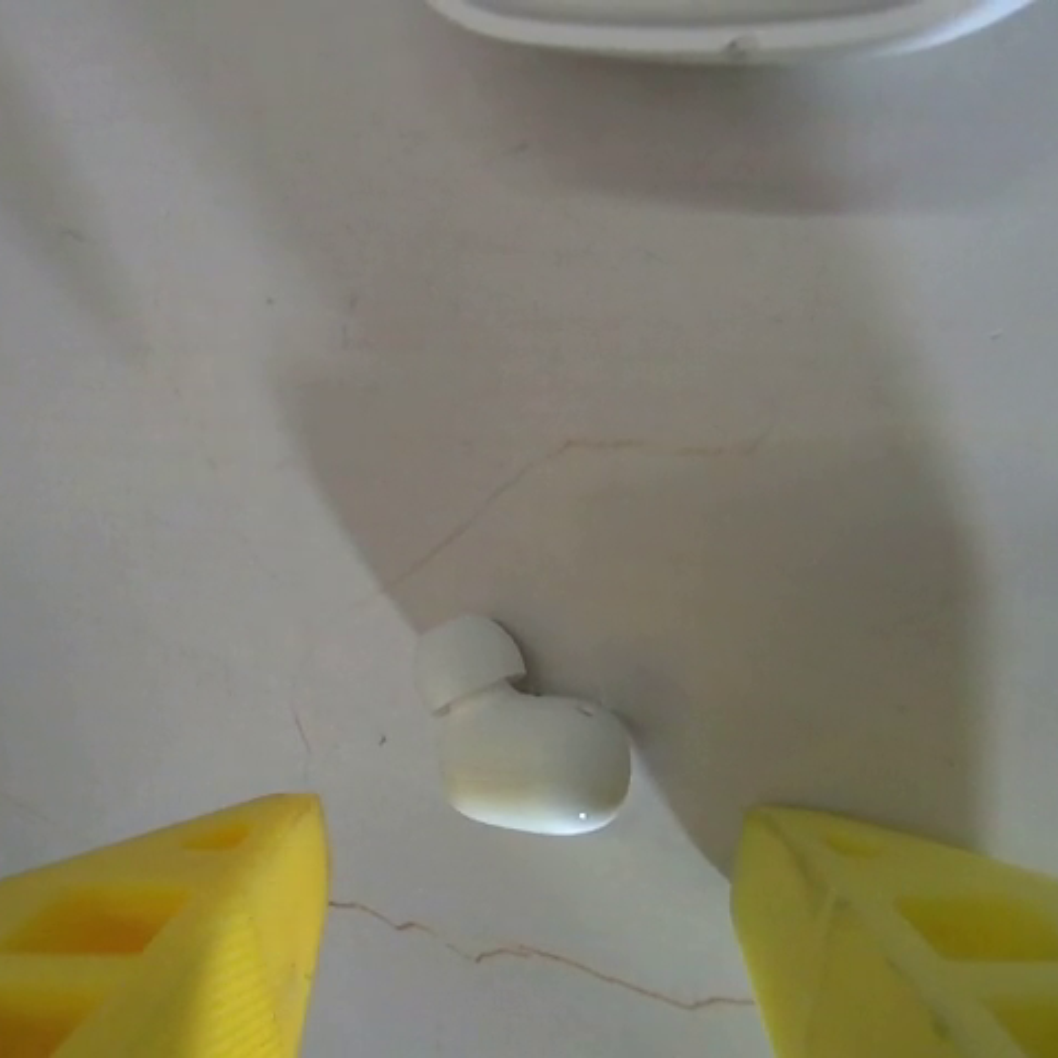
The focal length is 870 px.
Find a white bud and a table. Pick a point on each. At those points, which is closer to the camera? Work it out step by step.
White bud: at (525, 754), depth ≈ 9.2 cm
Table: at (91, 331), depth ≈ 12.4 cm
Comparison: 9.2 < 12.4
Answer: white bud
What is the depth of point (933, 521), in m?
0.073
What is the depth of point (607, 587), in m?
0.091
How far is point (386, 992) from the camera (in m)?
0.132
